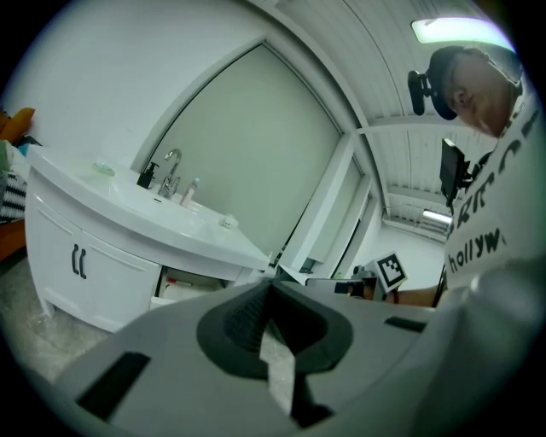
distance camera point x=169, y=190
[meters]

0.557

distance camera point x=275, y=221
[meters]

1.329

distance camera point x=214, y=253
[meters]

0.371

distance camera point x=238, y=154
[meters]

0.949

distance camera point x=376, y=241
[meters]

3.004

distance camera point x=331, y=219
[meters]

1.847

